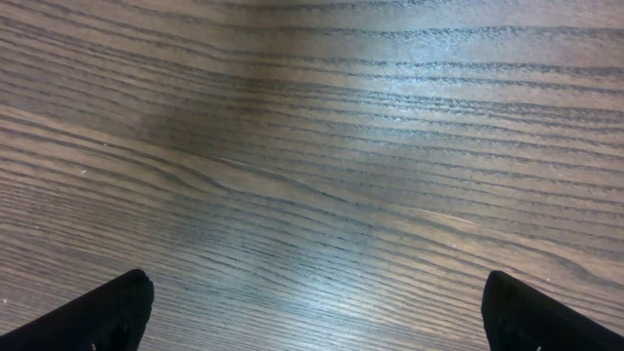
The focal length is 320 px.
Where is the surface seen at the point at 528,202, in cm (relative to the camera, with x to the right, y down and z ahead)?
(10.7, 1.3, 15.6)

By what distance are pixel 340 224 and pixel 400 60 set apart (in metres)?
0.083

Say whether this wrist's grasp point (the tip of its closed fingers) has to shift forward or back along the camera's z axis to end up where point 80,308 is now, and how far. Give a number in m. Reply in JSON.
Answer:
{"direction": "back", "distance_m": 0.027}

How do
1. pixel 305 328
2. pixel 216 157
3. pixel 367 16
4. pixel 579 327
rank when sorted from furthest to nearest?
pixel 305 328
pixel 216 157
pixel 367 16
pixel 579 327

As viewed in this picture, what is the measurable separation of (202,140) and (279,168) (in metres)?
0.039

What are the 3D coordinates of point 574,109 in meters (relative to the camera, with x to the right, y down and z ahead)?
(0.119, -0.030, 0.142)

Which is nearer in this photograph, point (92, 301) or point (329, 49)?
point (92, 301)

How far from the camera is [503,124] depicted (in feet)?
0.476

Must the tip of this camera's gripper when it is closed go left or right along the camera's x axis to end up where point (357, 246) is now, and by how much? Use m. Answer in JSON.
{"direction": "right", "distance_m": 0.024}

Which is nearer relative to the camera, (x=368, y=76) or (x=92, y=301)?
(x=92, y=301)

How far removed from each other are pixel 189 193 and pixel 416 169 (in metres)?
0.114

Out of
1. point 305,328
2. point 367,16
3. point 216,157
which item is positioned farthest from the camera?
point 305,328

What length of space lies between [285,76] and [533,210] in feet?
0.455

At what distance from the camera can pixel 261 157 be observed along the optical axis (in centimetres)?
15.4

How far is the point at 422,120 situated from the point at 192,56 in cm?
10.8

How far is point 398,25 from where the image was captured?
134mm

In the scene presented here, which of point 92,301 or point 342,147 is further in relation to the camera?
point 342,147

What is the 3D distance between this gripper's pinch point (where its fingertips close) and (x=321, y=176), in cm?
6.9

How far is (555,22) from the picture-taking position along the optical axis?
0.132m

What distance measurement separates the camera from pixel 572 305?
17.3 cm

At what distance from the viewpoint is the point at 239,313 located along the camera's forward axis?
0.182 meters

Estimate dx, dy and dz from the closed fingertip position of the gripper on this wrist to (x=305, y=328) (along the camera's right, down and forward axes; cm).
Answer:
(-0.3, 5.5, 8.9)

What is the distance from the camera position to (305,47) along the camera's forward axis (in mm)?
138

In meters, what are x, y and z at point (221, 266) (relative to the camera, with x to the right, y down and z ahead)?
(-0.050, 0.050, 0.173)

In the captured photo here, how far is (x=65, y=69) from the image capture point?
14.4 cm

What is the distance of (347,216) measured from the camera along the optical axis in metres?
0.162

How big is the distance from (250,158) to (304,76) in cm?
4.7
